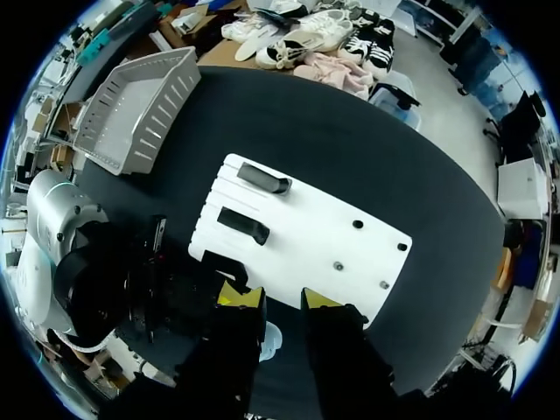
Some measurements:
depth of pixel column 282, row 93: 9.7 inches
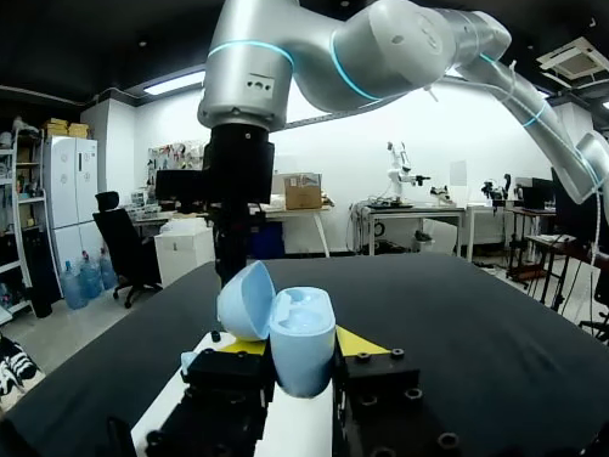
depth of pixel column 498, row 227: 115.7 inches
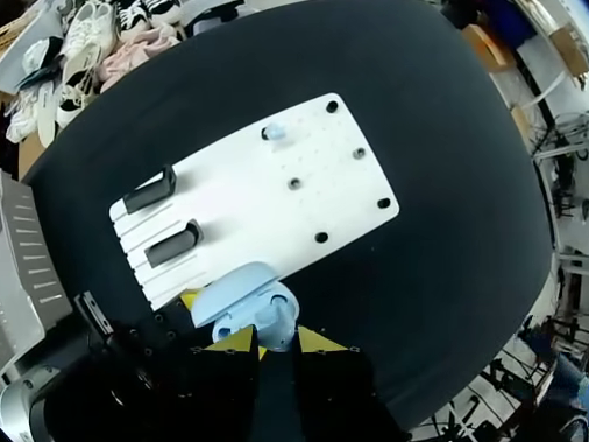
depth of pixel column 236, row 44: 10.1 inches
